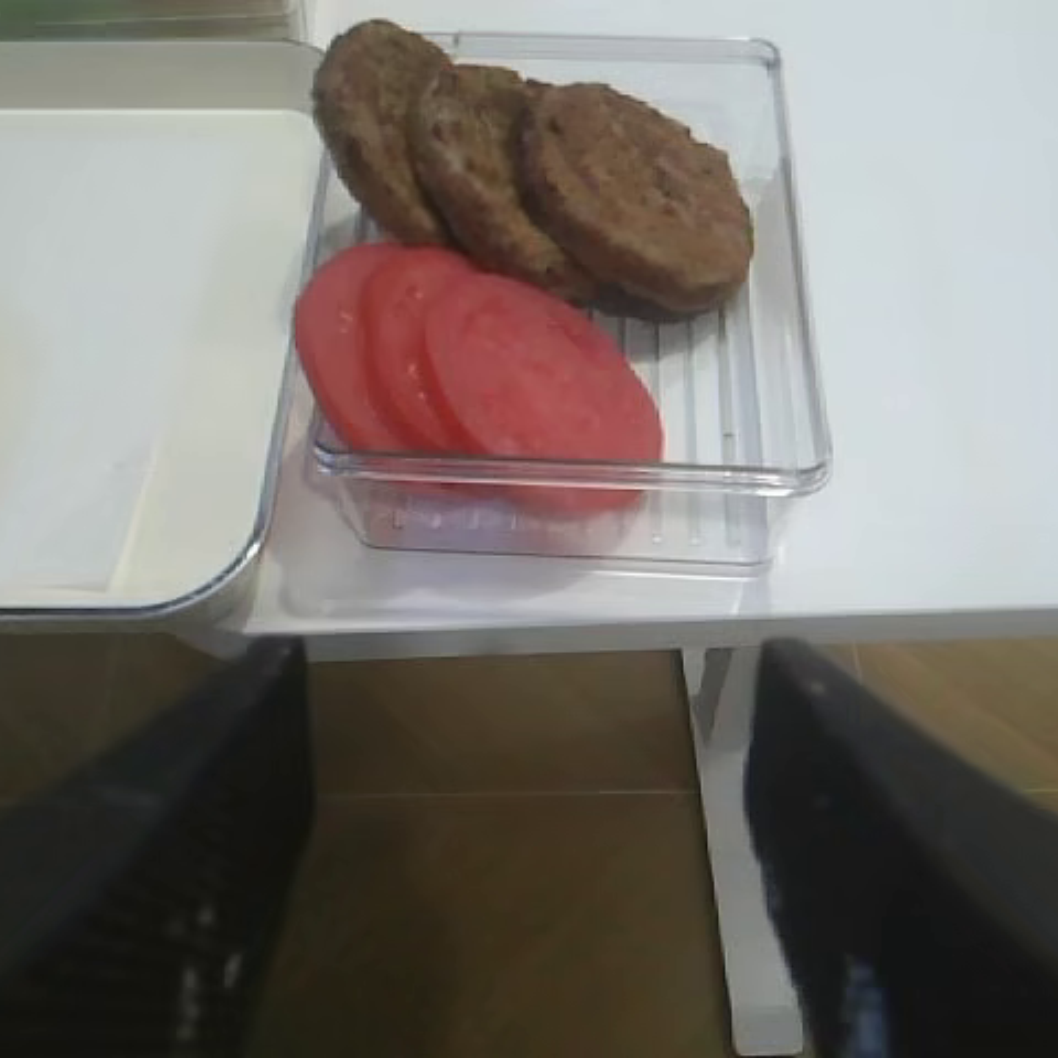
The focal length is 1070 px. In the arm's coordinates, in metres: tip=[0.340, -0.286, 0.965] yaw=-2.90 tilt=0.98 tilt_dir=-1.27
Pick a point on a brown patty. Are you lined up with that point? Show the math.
Brown patty: at (633, 197)
Spot straight below the gripper: (585, 988)
Gap right in the image ≈ 0.023 m
Gap up in the image ≈ 0.225 m
Image right, in the arm's axes = (cos(yaw), sin(yaw)) = (cos(-2.90), sin(-2.90)) = (-0.971, -0.239)
Image up, in the arm's axes = (-sin(yaw), cos(yaw)) = (0.239, -0.971)
Move = gap right × image right + gap up × image up = 0.023 × (-0.971, -0.239) + 0.225 × (0.239, -0.971) = (0.031, -0.224) m
Goal = tip + move = (0.340, -0.286) + (0.031, -0.224) = (0.371, -0.510) m
Distance to move = √(0.031² + (-0.224)²) = 0.226 m
Lined up (within 0.02 m)? 0.226 ≥ 0.02, so no
